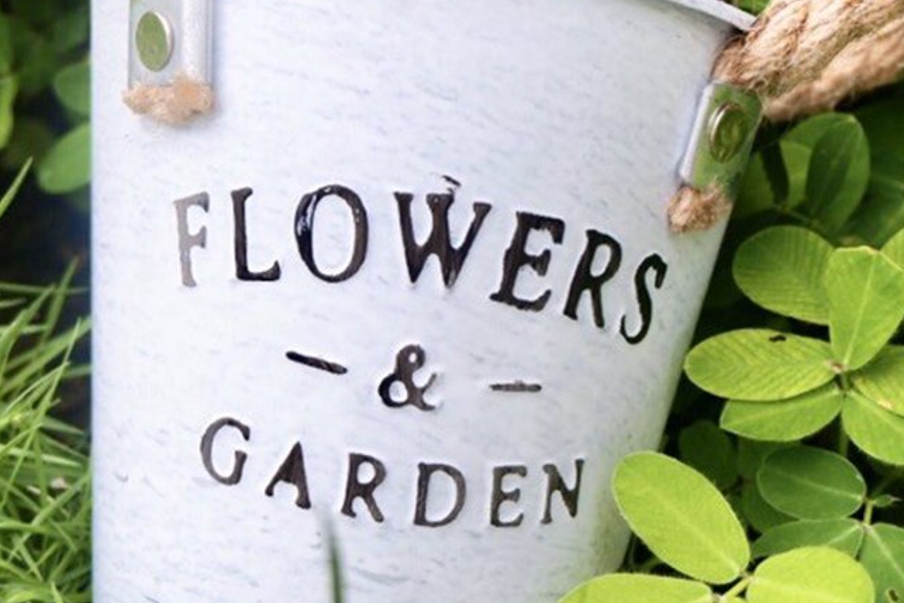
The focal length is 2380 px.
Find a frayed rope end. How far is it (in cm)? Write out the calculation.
Pixel: (171, 100)
Edges: (124, 100), (211, 99)
Apparent size = √((211 - 124)² + (100 - 99)²) = 87 px
Actual size ≈ 1.5 cm
Depth = focal length × actual size / apparent size = 2380 × 1.5 / 87 = 41.0 cm
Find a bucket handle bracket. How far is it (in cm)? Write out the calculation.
Pixel: (720, 137)
Edges: (704, 190), (737, 88)
Apparent size = √((737 - 704)² + (190 - 88)²) = 107 px
Actual size ≈ 2.0 cm
Depth = focal length × actual size / apparent size = 2380 × 2.0 / 107 = 44.5 cm
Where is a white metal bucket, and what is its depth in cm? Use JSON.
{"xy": [383, 316], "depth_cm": 40.9}
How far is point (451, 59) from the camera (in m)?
0.405
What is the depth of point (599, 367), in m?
0.424
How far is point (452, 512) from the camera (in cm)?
41.5
